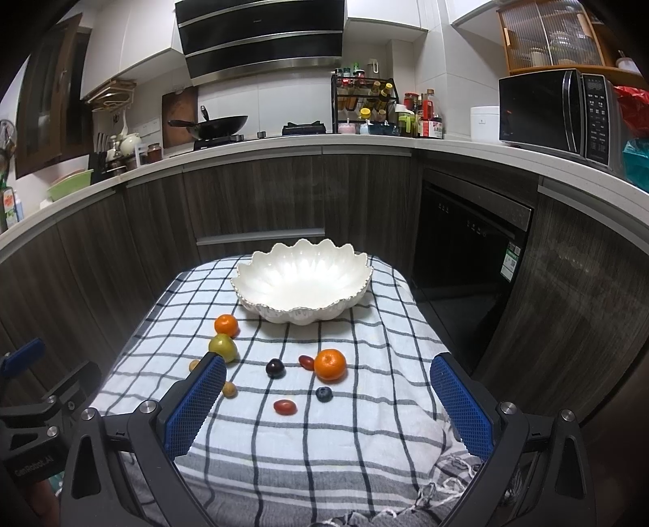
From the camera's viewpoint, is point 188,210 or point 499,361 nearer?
point 499,361

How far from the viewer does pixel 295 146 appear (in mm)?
839

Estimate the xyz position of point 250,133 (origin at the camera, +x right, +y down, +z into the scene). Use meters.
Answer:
(-0.462, -0.857, 1.236)

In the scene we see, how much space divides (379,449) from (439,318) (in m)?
0.736

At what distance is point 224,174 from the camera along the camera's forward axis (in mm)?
869

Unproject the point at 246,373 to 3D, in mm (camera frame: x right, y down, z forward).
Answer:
(-127, 144, 352)

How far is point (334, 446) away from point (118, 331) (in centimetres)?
112.1

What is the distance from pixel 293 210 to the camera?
975 millimetres

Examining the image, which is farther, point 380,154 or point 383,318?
point 380,154

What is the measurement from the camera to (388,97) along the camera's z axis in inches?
40.06

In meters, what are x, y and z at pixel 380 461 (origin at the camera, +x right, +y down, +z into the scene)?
(0.057, 0.199, 0.218)

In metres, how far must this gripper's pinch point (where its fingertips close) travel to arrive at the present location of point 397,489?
0.206

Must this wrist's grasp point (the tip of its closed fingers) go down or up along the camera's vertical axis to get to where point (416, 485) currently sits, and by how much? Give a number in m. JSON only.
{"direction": "down", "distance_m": 0.182}

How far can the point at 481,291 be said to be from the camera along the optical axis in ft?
1.931

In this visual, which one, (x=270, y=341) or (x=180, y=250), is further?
(x=180, y=250)

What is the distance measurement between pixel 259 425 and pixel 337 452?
0.106 m

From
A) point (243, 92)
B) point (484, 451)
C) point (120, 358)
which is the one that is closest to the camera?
point (484, 451)

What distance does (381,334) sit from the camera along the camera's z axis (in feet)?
1.334

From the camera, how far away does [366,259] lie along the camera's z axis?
52.1 cm

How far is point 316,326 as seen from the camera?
44.9 centimetres

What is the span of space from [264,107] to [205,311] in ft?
4.144

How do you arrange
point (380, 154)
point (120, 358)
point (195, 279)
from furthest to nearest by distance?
1. point (380, 154)
2. point (195, 279)
3. point (120, 358)

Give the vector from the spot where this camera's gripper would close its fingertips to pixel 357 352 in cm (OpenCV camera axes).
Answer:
(4.5, 7.8, 25.4)

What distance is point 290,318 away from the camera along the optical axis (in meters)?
0.408

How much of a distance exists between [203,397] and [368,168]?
97.1 centimetres

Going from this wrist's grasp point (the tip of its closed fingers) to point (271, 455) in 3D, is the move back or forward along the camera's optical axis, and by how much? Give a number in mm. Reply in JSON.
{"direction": "forward", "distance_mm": 107}

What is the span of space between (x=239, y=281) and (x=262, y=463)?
35.4 centimetres
